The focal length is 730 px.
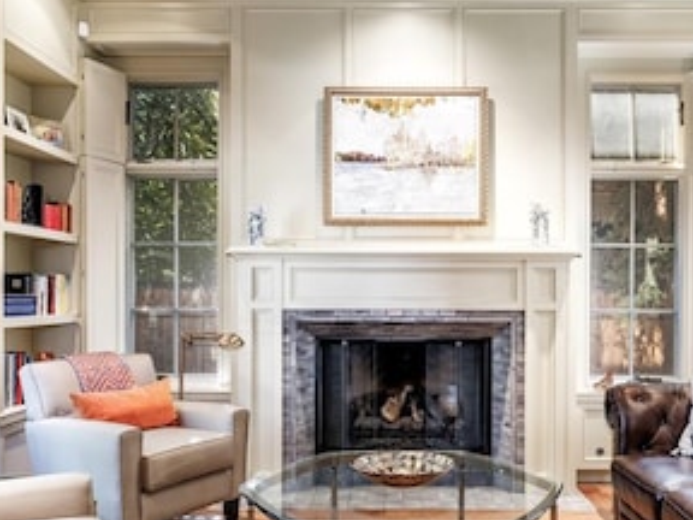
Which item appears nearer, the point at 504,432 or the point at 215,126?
the point at 504,432

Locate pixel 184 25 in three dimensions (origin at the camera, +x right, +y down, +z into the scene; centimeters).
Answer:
(-98, -143, 486)

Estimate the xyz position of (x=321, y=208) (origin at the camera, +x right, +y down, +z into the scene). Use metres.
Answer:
(-0.14, -0.31, 4.67)

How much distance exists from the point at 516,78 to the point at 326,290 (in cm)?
178

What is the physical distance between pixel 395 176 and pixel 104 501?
2516 mm

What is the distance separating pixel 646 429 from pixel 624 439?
11 cm

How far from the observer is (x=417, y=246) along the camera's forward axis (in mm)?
4421

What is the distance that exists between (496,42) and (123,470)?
10.9 feet

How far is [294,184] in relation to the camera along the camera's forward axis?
471cm

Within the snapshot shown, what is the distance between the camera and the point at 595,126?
496cm

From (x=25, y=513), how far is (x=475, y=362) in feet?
9.53

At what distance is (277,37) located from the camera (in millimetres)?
4797

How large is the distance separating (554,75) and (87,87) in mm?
2897

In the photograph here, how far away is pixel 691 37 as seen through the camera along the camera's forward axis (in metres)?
4.57

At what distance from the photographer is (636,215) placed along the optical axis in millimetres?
4839

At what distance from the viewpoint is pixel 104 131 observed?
4.94 metres

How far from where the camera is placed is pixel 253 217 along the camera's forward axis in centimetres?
457

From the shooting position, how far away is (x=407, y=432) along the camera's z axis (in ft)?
15.2

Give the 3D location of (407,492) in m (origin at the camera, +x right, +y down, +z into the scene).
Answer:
(0.24, 0.88, 2.69)
